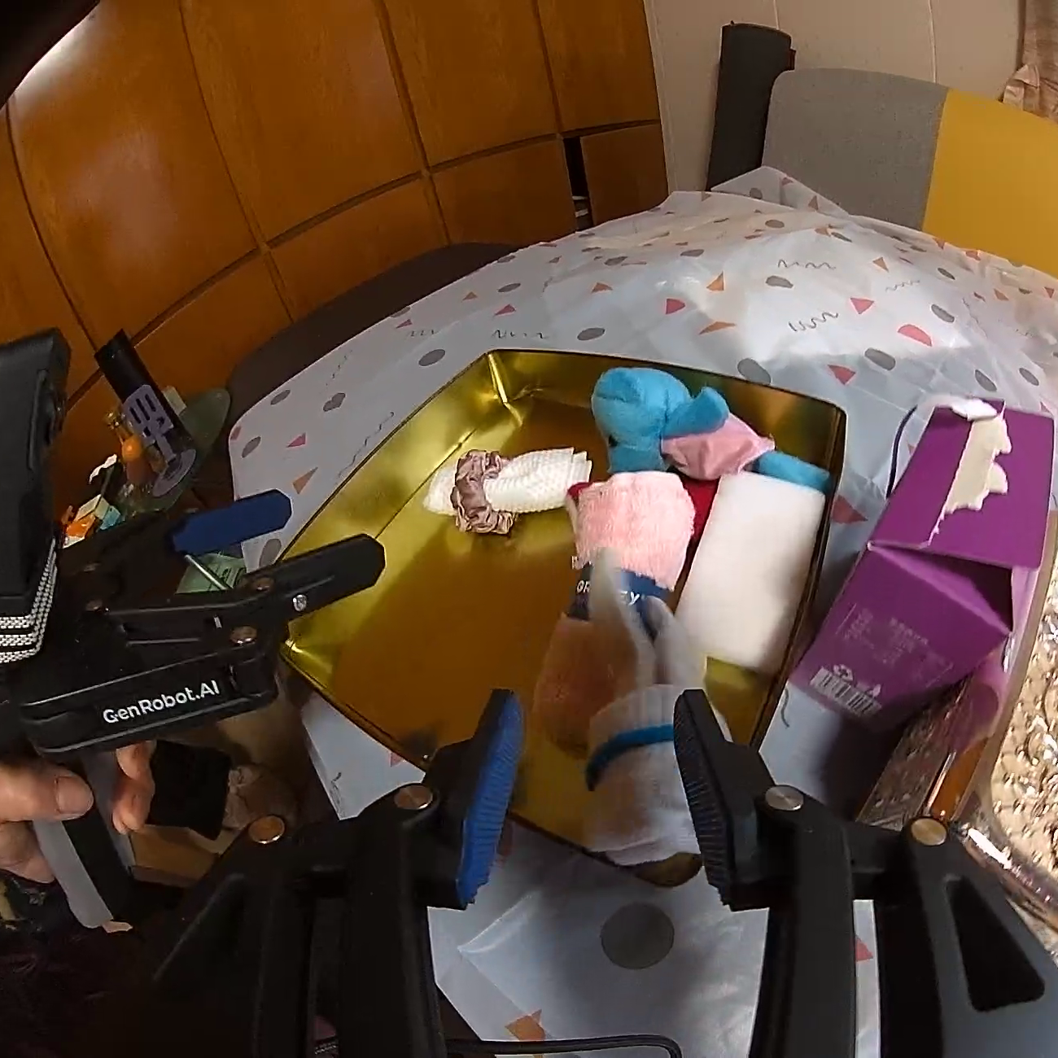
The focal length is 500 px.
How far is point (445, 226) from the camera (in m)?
0.91
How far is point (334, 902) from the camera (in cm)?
6.0
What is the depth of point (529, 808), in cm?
21.3
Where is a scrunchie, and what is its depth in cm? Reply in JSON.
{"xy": [474, 516], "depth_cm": 29.6}
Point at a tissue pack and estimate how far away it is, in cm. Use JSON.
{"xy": [944, 574], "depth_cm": 12.8}
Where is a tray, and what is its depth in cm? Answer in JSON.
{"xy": [461, 615], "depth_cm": 28.5}
